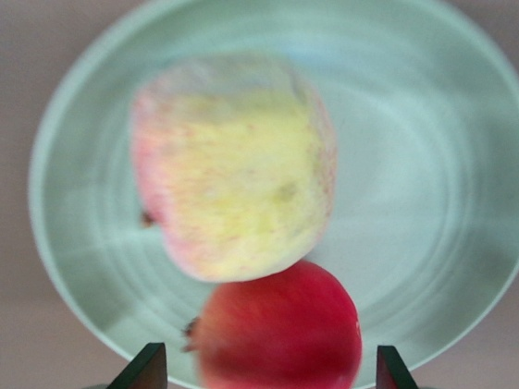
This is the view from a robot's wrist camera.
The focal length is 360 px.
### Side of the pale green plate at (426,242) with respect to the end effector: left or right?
Right

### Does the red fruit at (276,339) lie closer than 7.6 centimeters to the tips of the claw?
Yes

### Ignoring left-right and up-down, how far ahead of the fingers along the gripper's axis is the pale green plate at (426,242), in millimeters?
39 millimeters

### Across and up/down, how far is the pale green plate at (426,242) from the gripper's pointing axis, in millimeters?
Right 82 millimeters / up 45 millimeters

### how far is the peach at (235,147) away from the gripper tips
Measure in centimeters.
10.4 centimeters

